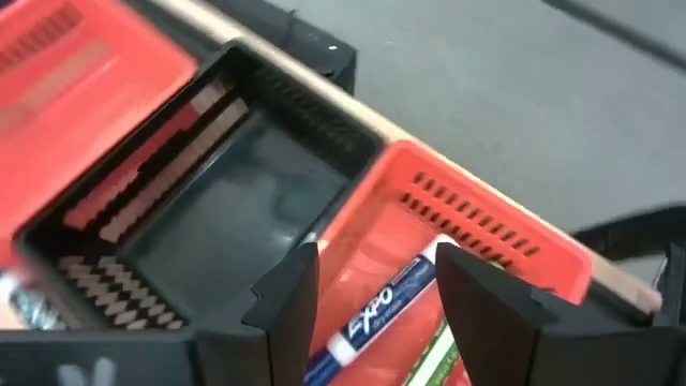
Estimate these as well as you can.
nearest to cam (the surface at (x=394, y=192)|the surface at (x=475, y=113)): The surface at (x=394, y=192)
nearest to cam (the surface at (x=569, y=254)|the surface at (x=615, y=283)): The surface at (x=569, y=254)
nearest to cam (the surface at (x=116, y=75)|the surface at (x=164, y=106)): The surface at (x=164, y=106)
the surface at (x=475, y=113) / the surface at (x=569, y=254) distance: 1.175 m
